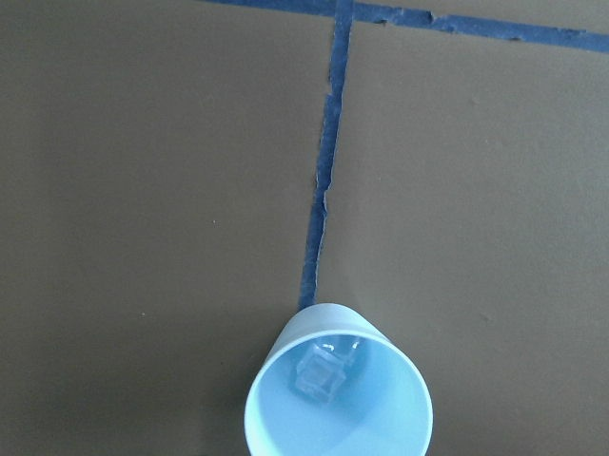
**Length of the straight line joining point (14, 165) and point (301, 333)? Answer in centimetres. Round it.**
~19cm

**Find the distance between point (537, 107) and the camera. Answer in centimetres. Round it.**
~25cm

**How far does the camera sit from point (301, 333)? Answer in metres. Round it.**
~0.19m

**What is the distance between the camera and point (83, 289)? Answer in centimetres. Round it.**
~26cm

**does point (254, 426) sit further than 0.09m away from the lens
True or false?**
true

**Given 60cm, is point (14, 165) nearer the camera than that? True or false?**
true

